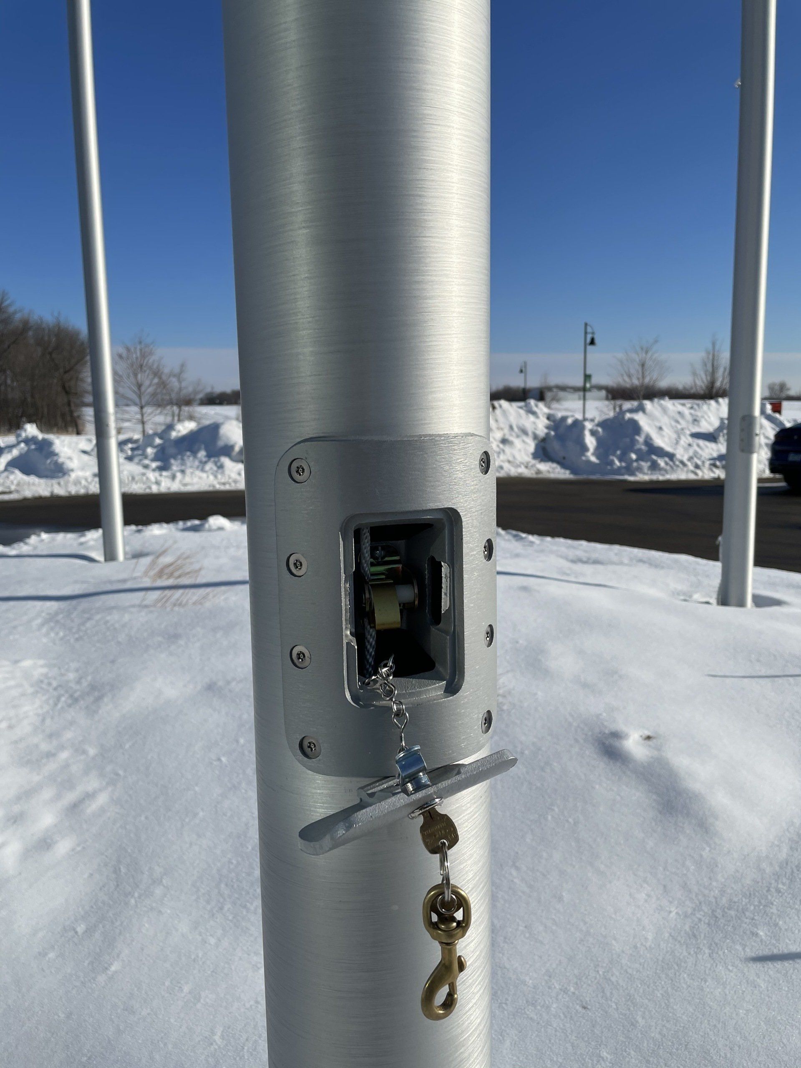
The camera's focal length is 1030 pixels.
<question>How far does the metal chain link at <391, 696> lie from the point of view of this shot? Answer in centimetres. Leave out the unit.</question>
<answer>60.3</answer>
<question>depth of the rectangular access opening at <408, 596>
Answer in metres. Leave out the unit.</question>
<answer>0.634</answer>
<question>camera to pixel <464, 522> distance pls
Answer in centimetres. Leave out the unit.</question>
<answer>62.1</answer>
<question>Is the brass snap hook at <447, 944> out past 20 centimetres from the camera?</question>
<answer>Yes</answer>
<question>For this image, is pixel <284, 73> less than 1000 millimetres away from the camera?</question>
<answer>Yes</answer>
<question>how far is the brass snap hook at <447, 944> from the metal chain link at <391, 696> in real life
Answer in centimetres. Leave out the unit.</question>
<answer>15.0</answer>
